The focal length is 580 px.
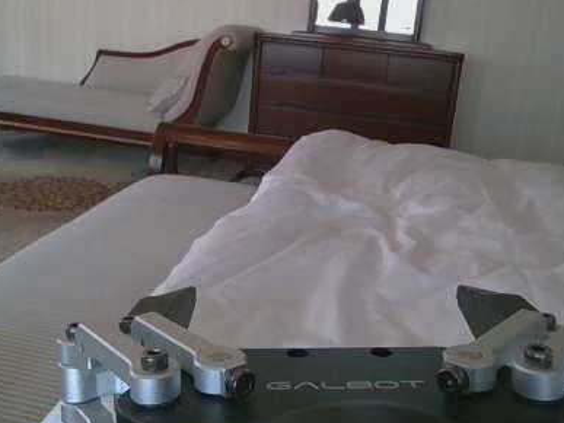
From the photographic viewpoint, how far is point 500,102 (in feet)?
11.329

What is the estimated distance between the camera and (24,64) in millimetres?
3975

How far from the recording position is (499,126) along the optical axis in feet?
11.469

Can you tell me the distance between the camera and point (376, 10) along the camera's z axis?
3399mm

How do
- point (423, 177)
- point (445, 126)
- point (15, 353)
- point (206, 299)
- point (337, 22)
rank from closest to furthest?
point (206, 299) < point (15, 353) < point (423, 177) < point (445, 126) < point (337, 22)

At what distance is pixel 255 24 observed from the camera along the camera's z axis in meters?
3.591

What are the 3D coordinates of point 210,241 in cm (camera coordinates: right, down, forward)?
(-10.2, 4.2, 83.3)

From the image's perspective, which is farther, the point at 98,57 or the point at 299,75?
the point at 98,57

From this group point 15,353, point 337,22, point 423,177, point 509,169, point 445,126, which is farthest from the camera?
point 337,22

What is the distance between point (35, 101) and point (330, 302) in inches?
118.70

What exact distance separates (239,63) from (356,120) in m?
0.767

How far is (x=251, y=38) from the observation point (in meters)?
3.149

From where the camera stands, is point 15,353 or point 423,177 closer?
point 15,353

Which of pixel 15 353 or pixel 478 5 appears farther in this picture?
pixel 478 5

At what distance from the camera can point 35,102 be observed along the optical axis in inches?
127.71

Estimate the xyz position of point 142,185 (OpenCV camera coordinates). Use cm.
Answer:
(-40.7, -7.6, 168.8)

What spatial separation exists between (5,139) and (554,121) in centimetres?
349.1

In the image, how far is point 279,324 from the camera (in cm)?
64.8

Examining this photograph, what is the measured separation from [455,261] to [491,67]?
2.896m

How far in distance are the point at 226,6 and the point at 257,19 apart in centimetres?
21.7

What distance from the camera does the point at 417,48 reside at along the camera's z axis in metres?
3.032

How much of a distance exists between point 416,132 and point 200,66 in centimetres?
122.4

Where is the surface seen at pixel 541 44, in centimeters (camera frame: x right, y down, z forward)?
(154.7, -99.4, 330.7)
